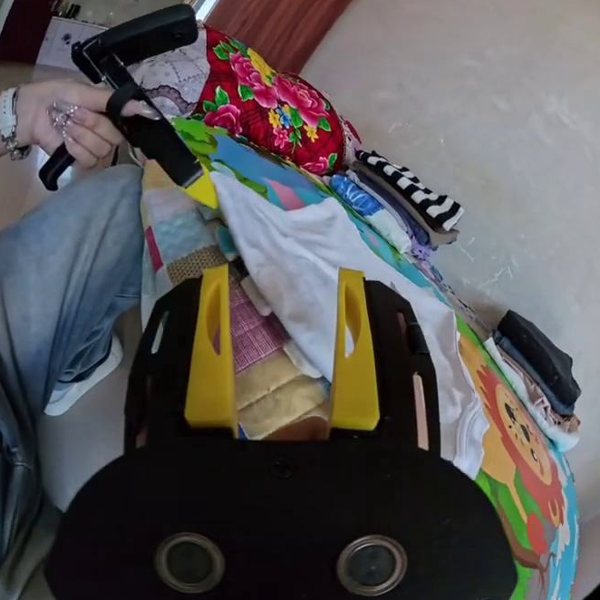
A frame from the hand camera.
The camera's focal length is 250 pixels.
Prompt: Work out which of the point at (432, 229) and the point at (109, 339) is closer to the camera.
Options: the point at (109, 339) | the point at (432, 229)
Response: the point at (109, 339)

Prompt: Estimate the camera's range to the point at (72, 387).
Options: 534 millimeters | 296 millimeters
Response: 534 millimeters

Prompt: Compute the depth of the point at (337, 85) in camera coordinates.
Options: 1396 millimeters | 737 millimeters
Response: 1396 millimeters

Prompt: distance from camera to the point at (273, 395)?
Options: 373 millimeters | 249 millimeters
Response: 249 millimeters

